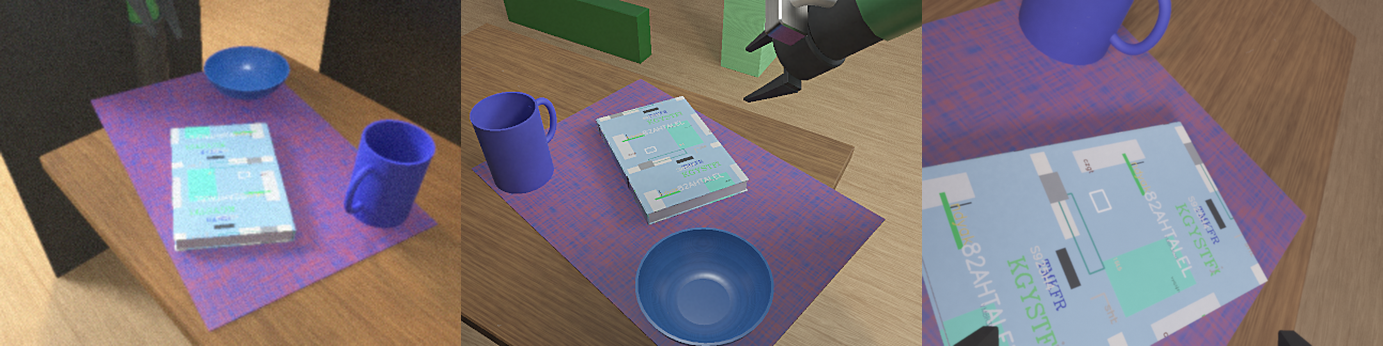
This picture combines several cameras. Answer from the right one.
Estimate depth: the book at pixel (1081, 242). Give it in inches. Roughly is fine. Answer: Approximately 11 in.
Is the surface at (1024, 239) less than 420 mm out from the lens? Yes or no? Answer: Yes.
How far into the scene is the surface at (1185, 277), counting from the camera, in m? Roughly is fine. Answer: Approximately 0.31 m.
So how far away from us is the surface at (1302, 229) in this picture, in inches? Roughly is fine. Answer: Approximately 17 in.
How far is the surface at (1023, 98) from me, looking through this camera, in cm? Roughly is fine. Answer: Approximately 35 cm.
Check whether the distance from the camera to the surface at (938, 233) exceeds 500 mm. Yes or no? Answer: No.
